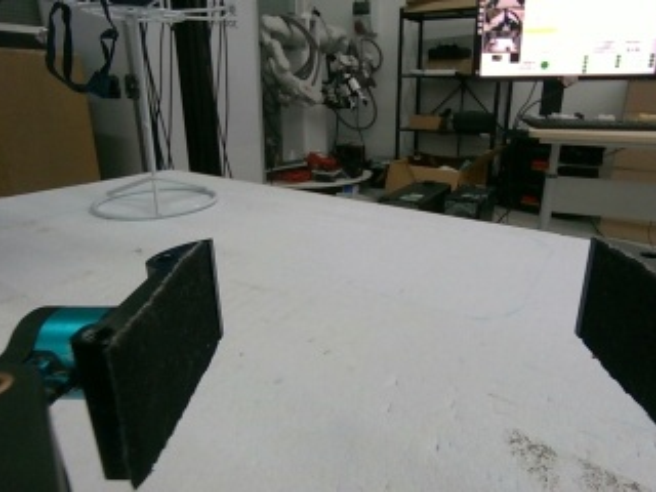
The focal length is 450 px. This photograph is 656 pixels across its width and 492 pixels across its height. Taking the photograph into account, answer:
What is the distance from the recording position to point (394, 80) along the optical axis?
3.25 metres

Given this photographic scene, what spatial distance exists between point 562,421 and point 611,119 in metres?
1.54

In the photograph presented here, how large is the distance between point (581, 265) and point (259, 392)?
0.882ft

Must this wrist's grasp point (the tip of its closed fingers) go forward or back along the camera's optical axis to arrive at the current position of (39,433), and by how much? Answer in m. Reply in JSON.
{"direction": "back", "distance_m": 0.060}

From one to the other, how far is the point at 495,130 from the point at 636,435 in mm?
2884

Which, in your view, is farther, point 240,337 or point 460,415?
point 240,337

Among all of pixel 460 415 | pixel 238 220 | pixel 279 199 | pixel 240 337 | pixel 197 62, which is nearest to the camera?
pixel 460 415

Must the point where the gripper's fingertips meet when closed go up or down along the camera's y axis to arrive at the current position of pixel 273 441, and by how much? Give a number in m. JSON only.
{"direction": "down", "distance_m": 0.072}

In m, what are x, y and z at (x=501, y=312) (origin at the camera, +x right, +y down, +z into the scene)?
(0.108, 0.042, 0.272)

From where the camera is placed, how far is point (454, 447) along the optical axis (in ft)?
0.57

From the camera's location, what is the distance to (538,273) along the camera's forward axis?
0.33 meters

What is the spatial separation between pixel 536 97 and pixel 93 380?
3236mm

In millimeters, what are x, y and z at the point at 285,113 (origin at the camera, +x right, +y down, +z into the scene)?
(-286, -915, 3101)

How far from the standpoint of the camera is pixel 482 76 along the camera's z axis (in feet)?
5.26

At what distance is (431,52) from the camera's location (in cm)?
299.3

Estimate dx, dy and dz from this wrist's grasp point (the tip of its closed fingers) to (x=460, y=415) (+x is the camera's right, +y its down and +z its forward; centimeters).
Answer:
(4.2, 6.7, 7.8)

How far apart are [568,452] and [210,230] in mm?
352

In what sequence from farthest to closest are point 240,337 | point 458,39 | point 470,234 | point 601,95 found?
point 458,39, point 601,95, point 470,234, point 240,337

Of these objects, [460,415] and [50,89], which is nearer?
[460,415]

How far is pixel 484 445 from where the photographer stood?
0.17 m

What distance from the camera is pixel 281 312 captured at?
279 mm

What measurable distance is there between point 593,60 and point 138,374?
1796 mm

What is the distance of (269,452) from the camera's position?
0.17 m

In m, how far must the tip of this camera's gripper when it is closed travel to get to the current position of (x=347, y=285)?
0.20

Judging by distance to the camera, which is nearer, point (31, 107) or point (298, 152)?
point (31, 107)

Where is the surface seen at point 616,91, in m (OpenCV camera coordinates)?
(1.651, -0.888, 2.444)

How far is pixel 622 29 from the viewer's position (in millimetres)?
1398
